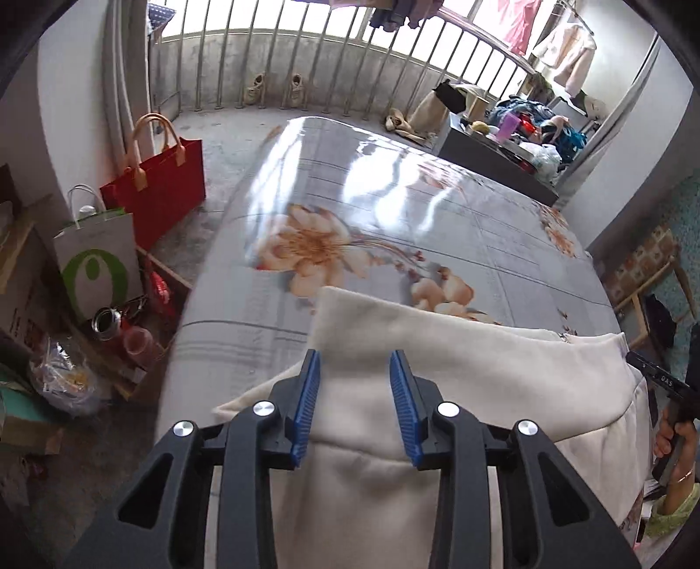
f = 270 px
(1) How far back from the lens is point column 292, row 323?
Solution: 0.155m.
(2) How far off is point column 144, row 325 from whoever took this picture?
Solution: 0.496m.
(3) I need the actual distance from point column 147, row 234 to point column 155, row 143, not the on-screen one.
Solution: 0.809m.
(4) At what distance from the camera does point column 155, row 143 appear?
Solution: 0.973m.
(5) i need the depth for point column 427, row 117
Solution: 1.350m.
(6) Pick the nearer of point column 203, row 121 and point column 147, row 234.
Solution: Point column 147, row 234.
